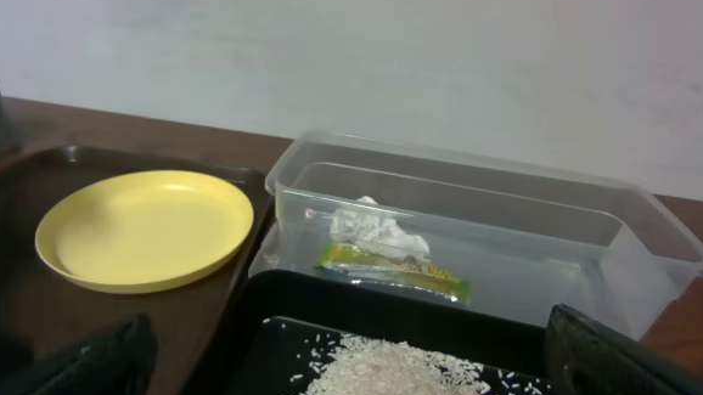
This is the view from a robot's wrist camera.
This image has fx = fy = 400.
How far does the camera sit from the yellow plate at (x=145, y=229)? In m, please.

0.379

How far does the camera sit from the wrapper? In m, please.

0.338

How far does the camera sit from the rice? In m, please.

0.273

